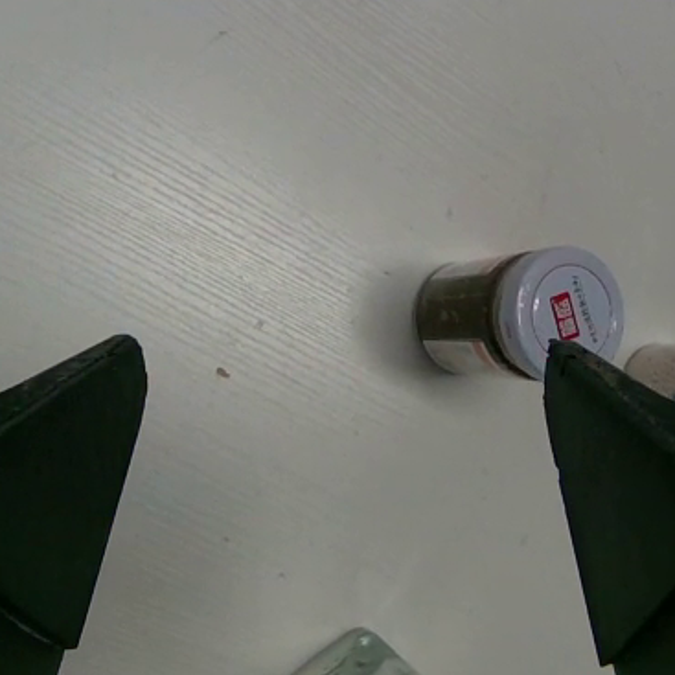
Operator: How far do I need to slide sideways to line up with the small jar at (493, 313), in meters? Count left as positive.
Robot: -0.061
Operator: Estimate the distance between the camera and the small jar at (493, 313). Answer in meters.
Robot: 0.320
